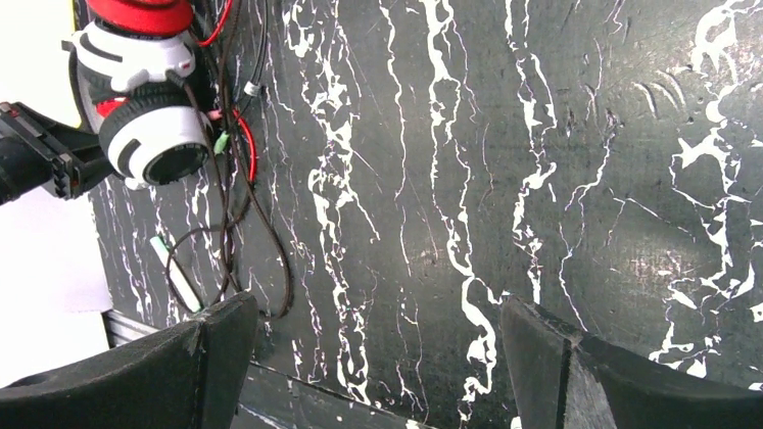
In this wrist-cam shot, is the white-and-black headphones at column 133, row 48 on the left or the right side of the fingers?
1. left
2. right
1
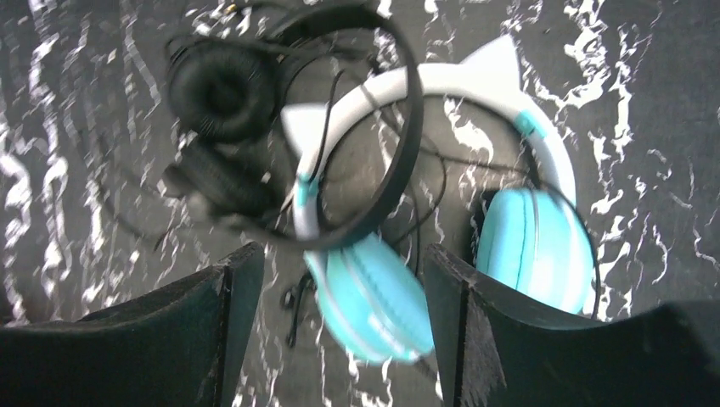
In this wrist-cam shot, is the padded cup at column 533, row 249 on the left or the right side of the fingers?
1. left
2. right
2
